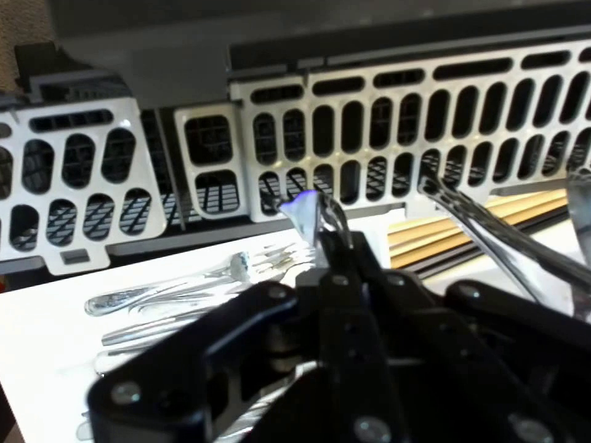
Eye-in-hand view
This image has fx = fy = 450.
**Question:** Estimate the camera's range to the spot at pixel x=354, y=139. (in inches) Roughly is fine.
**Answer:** 7

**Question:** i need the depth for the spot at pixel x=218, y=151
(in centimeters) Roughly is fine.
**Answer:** 18

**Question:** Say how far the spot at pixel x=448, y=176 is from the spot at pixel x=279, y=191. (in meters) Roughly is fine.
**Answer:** 0.08

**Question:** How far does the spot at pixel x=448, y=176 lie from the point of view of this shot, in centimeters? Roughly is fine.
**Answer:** 21

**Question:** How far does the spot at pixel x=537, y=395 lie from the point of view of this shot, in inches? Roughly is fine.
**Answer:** 3

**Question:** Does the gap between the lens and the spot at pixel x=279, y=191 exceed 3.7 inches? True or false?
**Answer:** true

